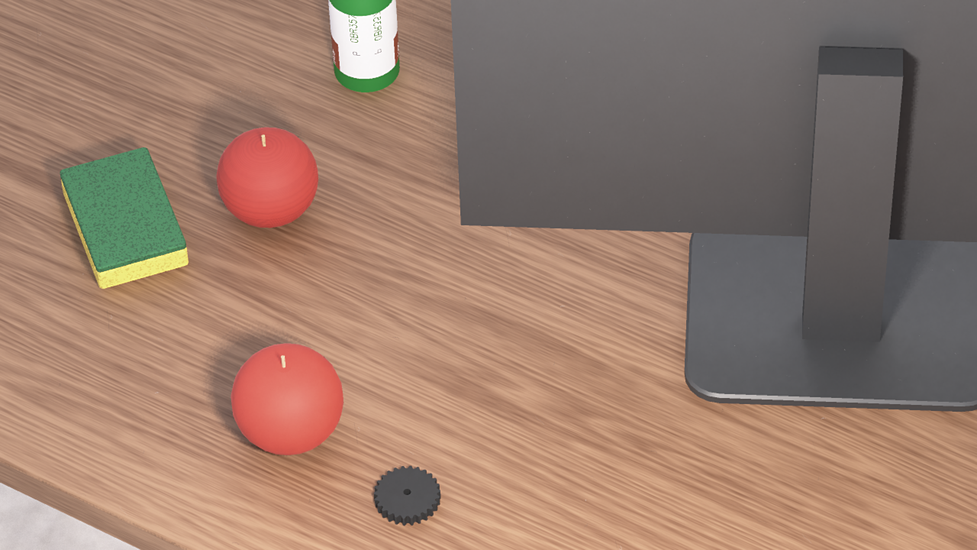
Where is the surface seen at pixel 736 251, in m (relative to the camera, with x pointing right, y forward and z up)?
(0.180, 2.659, 0.017)

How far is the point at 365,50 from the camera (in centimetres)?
275.2

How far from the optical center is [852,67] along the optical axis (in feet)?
7.882

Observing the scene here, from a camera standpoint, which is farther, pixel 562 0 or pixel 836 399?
pixel 836 399

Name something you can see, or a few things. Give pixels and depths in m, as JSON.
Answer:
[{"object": "sponge", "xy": [124, 218], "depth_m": 2.675}]

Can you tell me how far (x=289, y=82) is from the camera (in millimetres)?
2795

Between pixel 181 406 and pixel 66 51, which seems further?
pixel 66 51

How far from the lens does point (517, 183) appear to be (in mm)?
2538

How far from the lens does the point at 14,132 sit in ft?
9.080

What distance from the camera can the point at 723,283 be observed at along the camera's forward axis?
8.660 feet

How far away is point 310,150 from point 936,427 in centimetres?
50.0

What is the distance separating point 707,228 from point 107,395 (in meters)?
0.441

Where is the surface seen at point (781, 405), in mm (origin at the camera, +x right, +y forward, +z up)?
(206, 2574, -91)

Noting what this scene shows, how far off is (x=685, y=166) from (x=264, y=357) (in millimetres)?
318

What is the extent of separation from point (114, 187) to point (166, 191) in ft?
0.152

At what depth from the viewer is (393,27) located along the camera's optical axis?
2.754m

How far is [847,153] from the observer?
2454 millimetres

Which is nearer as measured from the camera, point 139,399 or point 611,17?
point 611,17
